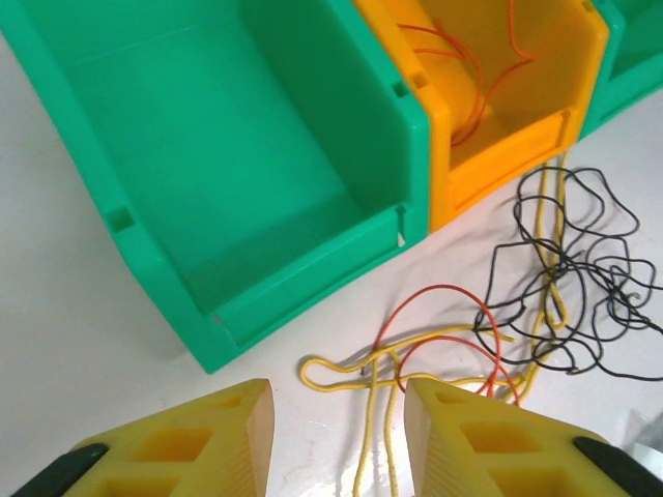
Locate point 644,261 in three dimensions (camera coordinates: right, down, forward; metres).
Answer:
(0.214, 0.009, 0.275)

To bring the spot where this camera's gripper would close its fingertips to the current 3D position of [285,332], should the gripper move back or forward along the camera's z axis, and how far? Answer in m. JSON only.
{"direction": "forward", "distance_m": 0.111}

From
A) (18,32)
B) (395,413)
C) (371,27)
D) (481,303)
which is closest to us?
(18,32)

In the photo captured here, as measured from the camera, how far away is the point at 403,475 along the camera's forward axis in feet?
0.666

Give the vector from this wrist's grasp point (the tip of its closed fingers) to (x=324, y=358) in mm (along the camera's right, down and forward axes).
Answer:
(-5, 21, 113)

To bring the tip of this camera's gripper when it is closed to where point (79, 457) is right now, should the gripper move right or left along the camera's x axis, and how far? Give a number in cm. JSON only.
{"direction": "left", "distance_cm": 4.0}

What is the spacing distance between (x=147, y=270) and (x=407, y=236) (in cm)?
11.5

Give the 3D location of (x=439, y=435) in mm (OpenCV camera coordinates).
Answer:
(17, 30, 66)

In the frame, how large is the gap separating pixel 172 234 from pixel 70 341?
64 millimetres

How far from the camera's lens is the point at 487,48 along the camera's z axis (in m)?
0.250

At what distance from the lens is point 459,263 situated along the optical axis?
239 mm

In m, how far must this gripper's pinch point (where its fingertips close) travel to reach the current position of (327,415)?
0.117

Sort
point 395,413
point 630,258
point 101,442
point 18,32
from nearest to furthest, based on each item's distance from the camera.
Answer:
point 101,442 < point 18,32 < point 395,413 < point 630,258

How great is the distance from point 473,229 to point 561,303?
69 millimetres

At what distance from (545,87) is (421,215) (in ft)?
0.393

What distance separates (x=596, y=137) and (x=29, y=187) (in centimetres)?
35.3

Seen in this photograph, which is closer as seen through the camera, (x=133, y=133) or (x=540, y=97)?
(x=133, y=133)

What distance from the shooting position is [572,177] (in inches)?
10.96

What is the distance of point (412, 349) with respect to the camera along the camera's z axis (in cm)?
21.5

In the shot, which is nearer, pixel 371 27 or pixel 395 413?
pixel 371 27

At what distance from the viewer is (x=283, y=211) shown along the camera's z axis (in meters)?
0.215

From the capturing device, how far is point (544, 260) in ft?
0.825

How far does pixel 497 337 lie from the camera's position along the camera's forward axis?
22.6cm

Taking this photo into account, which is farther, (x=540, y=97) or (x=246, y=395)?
(x=540, y=97)

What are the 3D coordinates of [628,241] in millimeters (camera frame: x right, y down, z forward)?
(205, -4, 279)

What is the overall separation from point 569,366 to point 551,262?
0.207ft

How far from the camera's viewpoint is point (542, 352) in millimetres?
239
